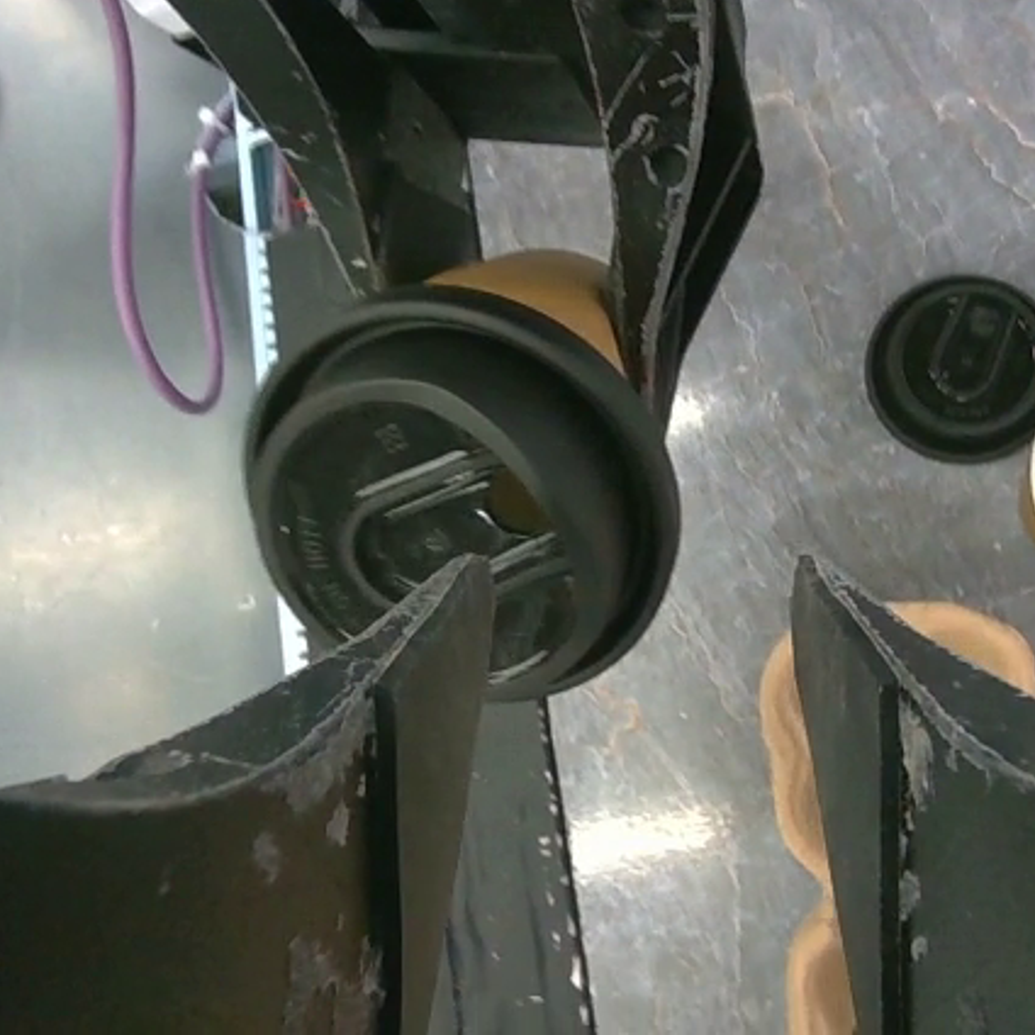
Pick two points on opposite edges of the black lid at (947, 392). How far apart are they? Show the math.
Real size ≈ 8.4 cm
Edge pixels: (913, 449), (1010, 289)
Size in the image = √((1010 - 913)² + (449 - 289)²) = 187 px
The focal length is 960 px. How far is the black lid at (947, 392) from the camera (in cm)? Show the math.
Distance from the camera = focal length · real size / size in the image = 960 · 8.4 / 187 = 43.1 cm
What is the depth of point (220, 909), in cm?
5.6
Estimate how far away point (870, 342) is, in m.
0.452
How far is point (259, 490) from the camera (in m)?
0.178
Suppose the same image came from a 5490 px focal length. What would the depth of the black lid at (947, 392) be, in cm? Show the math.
Distance from the camera = focal length · real size / size in the image = 5490 · 8.4 / 187 = 246.6 cm
